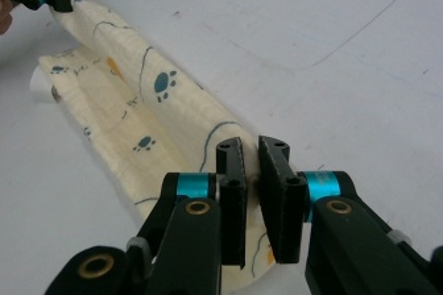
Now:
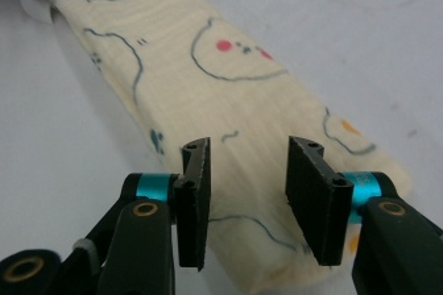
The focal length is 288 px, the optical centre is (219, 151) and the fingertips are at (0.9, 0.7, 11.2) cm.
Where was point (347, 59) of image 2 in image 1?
[274, 113]
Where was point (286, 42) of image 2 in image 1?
[230, 104]
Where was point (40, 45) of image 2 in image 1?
[45, 122]
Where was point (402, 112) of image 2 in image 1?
[314, 151]
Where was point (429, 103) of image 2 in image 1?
[333, 141]
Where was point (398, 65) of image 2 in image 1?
[311, 113]
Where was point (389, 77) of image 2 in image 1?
[305, 123]
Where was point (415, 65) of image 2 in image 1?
[324, 112]
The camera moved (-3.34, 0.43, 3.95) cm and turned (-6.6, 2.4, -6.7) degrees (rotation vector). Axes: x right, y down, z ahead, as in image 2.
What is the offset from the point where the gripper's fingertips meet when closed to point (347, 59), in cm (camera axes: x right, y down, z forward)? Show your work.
Match in image 1: (274, 113)
Lens distortion: small
Corrected for the turn = (274, 113) rotated by (6.6, -2.4, 6.7) degrees = (269, 85)
Parallax in x = 269 − 347 = -78 px
Pixels from centre = 269 − 219 = 50 px
Depth = (focal length × move right − pixels from centre × move ahead) / parallax = (288 × (-3.34) − 50 × 3.95) / (-78) = (-961.92 − 197.5) / (-78) = -1159.42 / (-78) = 14.9 cm
Right of the camera = (x − centre x) × depth / focal length = (347 − 219) × 14.9 / 288 = 6.6 cm
Down from the camera = (y − centre y) × depth / focal length = (59 − 151) × 14.9 / 288 = -4.8 cm
Offset = (right, down, depth) − fingertips = (6.6, -4.8, 14.9) − (0.9, 0.7, 11.2) = (5.7, -5.5, 3.7) cm
Between the fingers? no
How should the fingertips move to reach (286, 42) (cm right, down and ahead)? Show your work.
Match in image 1: (230, 104)
Lens distortion: small
Corrected for the turn = (230, 104) rotated by (6.6, -2.4, 6.7) degrees = (226, 70)
Parallax in x = 226 − 286 = -60 px
Pixels from centre = 226 − 219 = 7 px
Depth = (focal length × move right − pixels from centre × move ahead) / parallax = (288 × (-3.34) − 7 × 3.95) / (-60) = (-961.92 − 27.65) / (-60) = -989.57 / (-60) = 16.5 cm
Right of the camera = (x − centre x) × depth / focal length = (286 − 219) × 16.5 / 288 = 3.8 cm
Down from the camera = (y − centre y) × depth / focal length = (42 − 151) × 16.5 / 288 = -6.2 cm
Offset = (right, down, depth) − fingertips = (3.8, -6.2, 16.5) − (0.9, 0.7, 11.2) = (2.9, -6.9, 5.3) cm
Between the fingers? no
